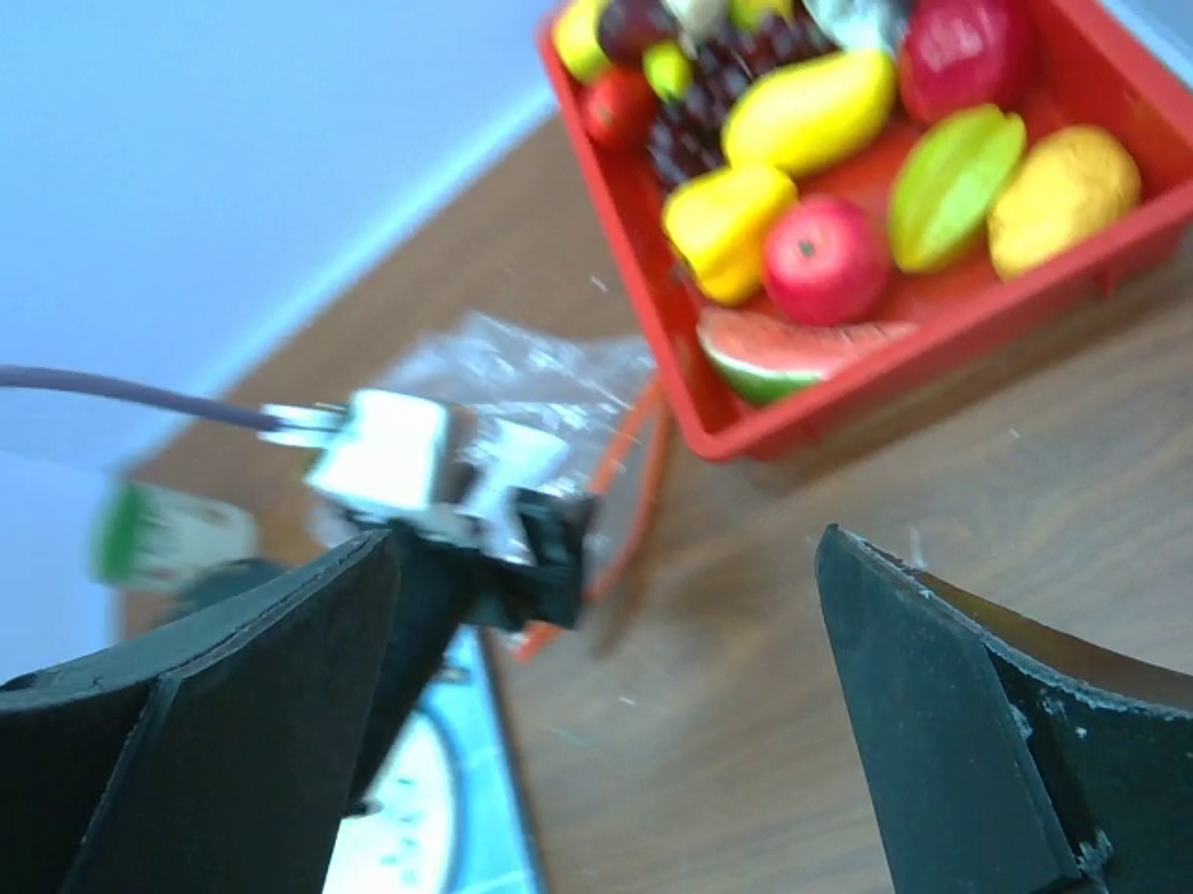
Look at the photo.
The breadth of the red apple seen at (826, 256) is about seven centimetres.
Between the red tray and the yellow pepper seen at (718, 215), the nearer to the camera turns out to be the red tray.
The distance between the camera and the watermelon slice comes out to forty-six centimetres.
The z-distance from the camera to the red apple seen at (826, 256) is forty-two centimetres.
